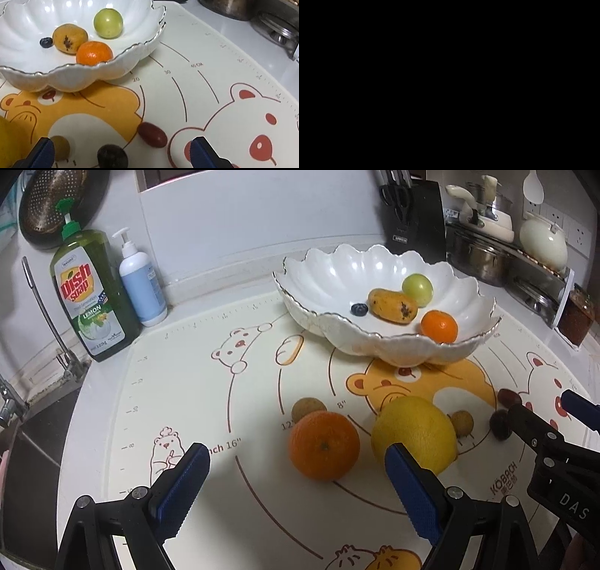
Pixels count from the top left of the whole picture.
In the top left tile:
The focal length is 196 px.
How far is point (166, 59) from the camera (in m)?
0.294
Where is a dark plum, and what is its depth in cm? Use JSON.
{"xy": [112, 159], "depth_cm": 15.1}
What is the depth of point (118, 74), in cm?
21.0
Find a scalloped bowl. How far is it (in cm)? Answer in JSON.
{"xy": [18, 44], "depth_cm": 29.4}
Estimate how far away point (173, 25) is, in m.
0.395
